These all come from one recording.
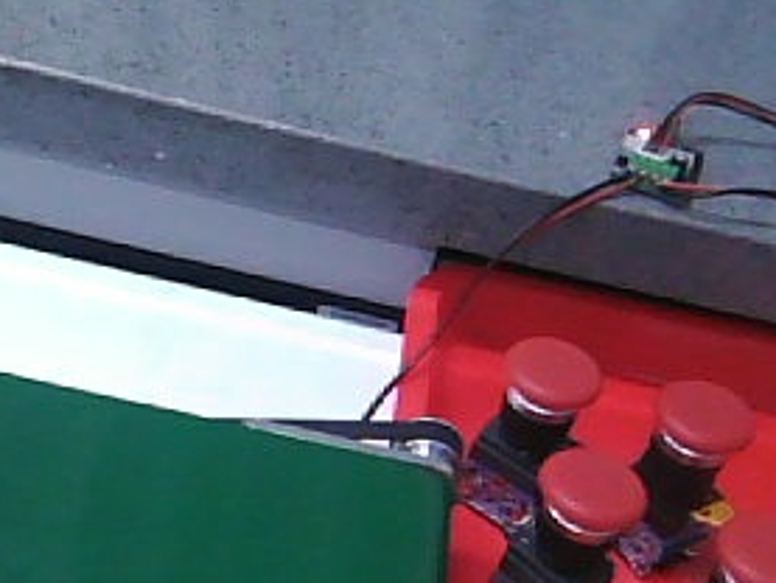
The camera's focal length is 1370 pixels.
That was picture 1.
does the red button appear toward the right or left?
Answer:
right
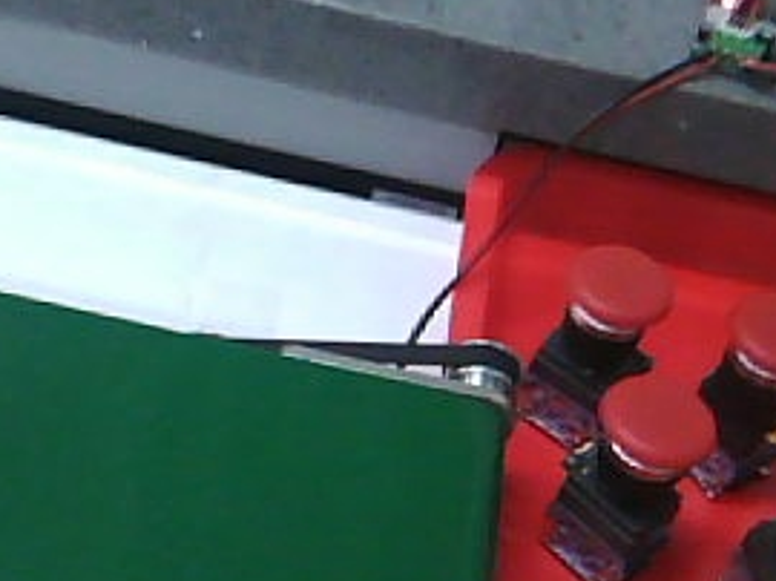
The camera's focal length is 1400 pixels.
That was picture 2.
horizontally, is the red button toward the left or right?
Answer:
right
